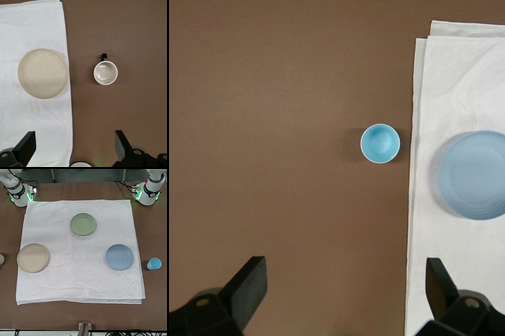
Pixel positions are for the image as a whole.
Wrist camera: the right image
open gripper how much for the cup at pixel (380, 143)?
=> 8.5 cm
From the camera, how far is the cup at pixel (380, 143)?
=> 59.4 cm
